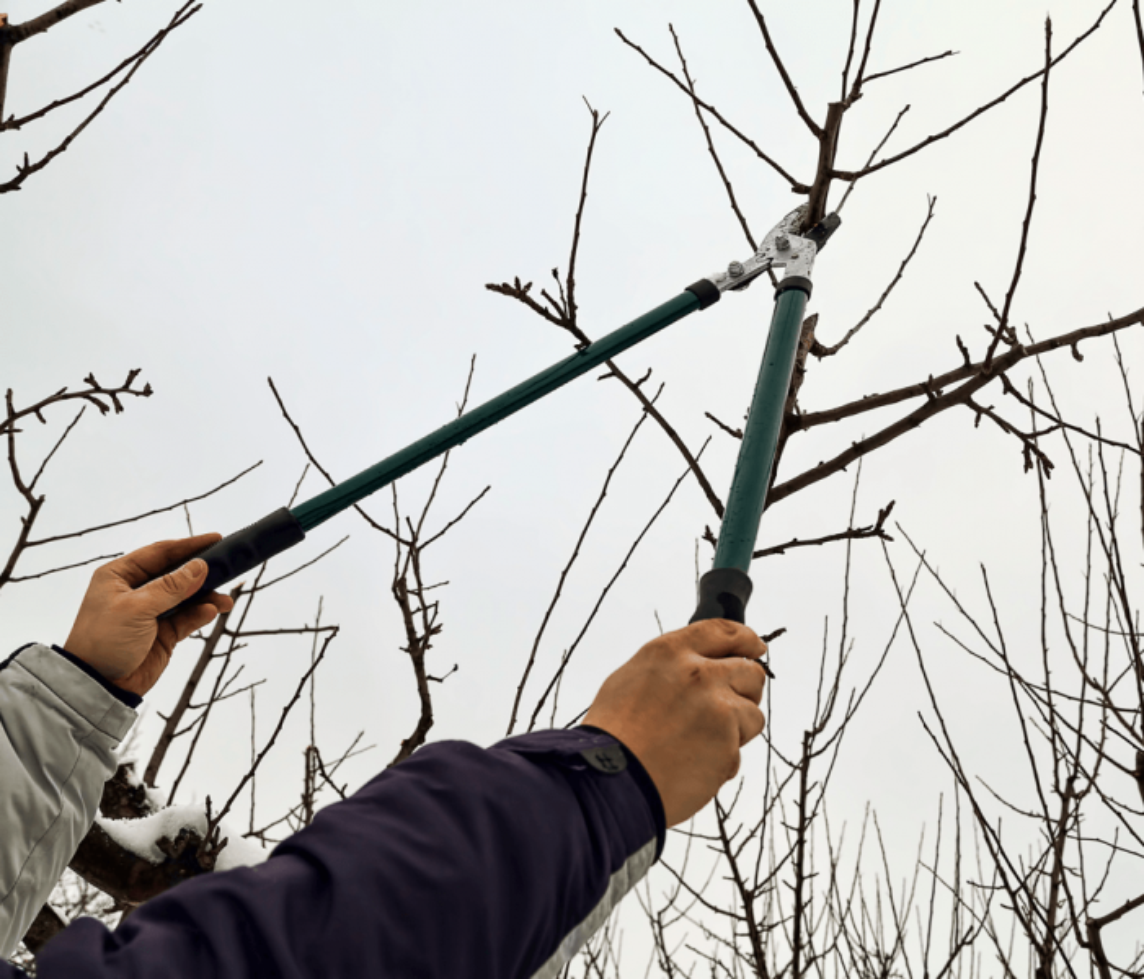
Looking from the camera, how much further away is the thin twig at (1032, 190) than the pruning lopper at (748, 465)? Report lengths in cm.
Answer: About 20.7cm.
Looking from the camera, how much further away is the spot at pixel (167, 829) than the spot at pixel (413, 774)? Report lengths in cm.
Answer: About 59.2cm.
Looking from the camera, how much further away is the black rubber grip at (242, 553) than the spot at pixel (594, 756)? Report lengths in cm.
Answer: About 26.7cm.
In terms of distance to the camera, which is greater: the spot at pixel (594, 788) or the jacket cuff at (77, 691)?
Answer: The jacket cuff at (77, 691).
